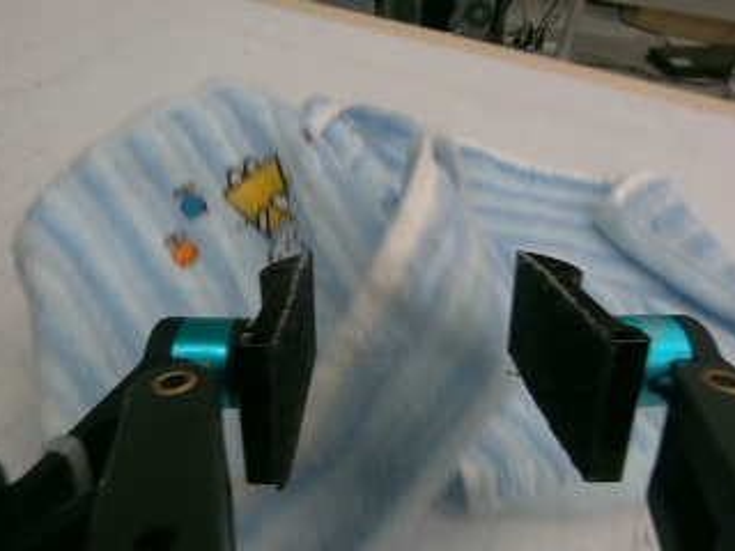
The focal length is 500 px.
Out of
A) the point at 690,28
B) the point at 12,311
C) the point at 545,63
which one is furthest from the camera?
the point at 690,28

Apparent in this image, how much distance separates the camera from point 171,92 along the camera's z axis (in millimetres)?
332

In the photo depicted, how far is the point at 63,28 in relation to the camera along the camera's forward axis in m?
0.403

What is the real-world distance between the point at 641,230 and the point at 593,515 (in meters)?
0.144

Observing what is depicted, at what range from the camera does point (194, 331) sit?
3.17 inches

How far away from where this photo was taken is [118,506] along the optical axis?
0.158ft

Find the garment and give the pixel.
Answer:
(141, 251)

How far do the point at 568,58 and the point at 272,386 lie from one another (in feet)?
6.192

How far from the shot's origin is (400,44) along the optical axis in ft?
1.291

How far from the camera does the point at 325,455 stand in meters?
0.149

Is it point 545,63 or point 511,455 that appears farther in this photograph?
point 545,63

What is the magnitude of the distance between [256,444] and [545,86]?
35.1cm

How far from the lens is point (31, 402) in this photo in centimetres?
17.3

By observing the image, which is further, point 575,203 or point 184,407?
point 575,203

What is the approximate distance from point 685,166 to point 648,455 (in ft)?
0.645

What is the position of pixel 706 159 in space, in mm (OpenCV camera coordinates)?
(202, -69, 297)

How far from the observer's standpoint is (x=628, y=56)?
183.4cm

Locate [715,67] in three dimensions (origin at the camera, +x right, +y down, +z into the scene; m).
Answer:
(1.193, -0.713, 1.713)
